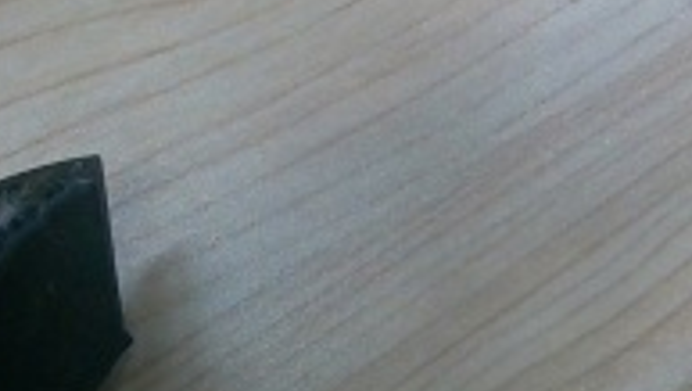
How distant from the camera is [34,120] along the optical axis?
11.2 cm

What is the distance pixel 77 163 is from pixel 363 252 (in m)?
0.036

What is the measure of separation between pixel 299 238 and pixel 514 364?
31mm

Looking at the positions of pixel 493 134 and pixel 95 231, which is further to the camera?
pixel 493 134

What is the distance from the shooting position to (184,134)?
0.359ft

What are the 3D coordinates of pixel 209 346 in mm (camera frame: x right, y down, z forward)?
(-16, 18, 98)

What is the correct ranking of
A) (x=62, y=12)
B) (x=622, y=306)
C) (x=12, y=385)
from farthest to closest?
(x=62, y=12) > (x=622, y=306) > (x=12, y=385)

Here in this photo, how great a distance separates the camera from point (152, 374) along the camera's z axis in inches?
3.82

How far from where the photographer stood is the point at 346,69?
0.111 m

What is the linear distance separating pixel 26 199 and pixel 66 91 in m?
0.041

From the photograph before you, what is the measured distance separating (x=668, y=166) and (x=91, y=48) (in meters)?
0.083

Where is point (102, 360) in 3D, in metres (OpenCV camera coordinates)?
(-0.027, 0.018, 0.090)

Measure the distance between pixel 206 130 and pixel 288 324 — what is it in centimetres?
3.0

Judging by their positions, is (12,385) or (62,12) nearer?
(12,385)

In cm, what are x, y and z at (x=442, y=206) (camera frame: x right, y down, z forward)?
(1.3, 0.1, 10.2)

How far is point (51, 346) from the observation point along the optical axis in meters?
0.077

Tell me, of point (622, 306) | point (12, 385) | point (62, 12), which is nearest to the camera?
point (12, 385)

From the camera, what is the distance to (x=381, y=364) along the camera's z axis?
9.5 centimetres

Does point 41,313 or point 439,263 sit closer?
point 41,313

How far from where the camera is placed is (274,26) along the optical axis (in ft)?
0.377

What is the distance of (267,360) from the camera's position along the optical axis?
9.6 centimetres

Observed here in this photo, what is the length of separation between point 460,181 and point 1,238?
0.183 ft

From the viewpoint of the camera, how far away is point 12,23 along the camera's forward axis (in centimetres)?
11.9
